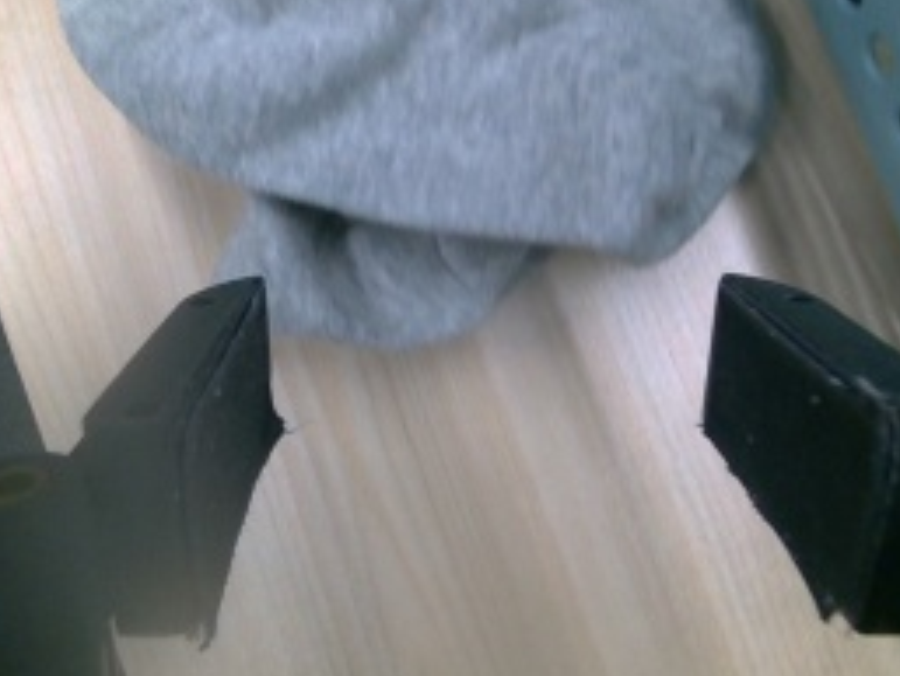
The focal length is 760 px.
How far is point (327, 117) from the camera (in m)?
0.140
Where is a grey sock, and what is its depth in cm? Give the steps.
Pixel: (478, 99)
Edges: (117, 105), (765, 105)
Size in pixels = 765 - 117 = 648 px
Actual size ≈ 12.3 cm
Depth = focal length * actual size / size in pixels = 760 * 12.3 / 648 = 14.4 cm
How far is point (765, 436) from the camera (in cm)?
8.7
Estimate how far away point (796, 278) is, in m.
0.168
